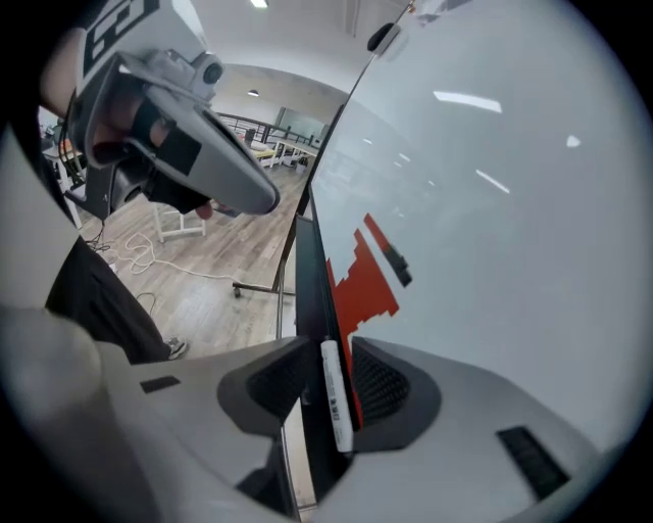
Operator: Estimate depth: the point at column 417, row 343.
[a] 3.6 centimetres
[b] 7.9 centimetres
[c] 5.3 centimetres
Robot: b
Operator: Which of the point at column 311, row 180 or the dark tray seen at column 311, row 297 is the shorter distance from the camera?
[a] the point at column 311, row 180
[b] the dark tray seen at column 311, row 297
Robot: b
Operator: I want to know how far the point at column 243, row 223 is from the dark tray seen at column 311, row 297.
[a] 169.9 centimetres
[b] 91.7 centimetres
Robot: a
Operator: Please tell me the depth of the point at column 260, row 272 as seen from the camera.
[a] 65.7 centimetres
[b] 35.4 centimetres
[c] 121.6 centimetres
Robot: c
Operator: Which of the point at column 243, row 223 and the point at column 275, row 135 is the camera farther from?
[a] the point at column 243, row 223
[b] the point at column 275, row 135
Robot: b
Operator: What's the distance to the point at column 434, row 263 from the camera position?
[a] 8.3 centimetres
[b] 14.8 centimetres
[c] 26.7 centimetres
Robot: a
